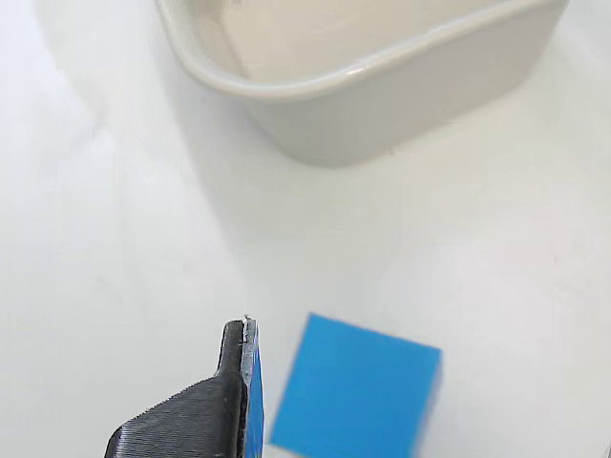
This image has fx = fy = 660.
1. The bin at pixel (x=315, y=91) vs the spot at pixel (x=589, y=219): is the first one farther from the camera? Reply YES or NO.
NO.
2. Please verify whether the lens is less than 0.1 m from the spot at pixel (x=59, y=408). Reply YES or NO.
NO.
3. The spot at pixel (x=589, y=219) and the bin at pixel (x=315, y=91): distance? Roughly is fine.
0.15 m.
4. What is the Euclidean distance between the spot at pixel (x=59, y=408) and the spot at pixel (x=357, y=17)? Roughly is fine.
0.26 m.
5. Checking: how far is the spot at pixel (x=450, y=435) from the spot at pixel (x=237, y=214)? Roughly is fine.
0.15 m.
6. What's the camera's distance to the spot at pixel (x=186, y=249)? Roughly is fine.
0.31 m.
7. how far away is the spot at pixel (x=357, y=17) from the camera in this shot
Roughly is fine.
0.35 m.
